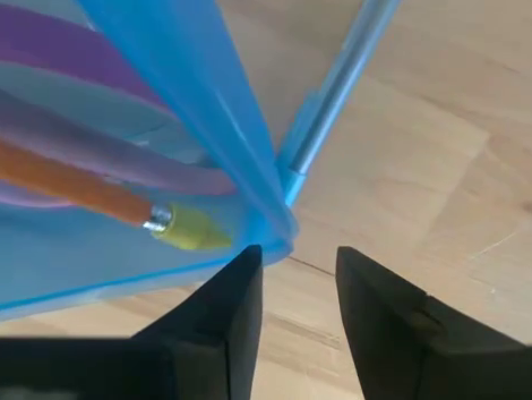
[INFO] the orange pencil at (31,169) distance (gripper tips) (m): 0.080
